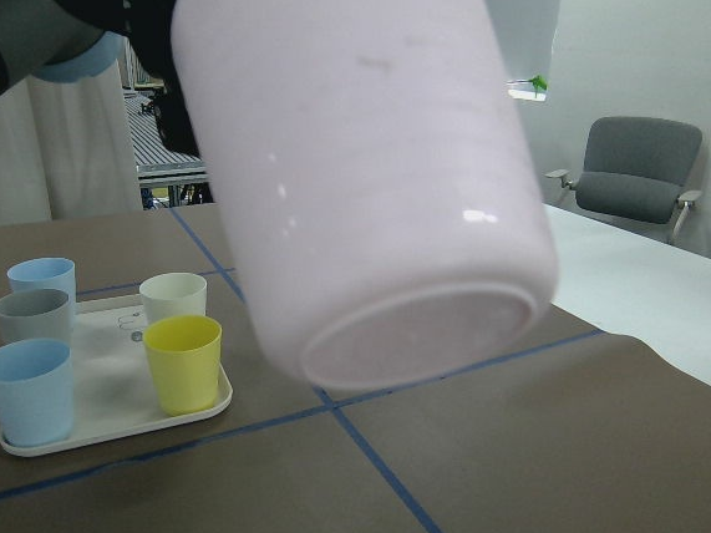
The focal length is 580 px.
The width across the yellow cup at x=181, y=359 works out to 67 millimeters.
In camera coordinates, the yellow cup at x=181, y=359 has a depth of 536 millimeters.
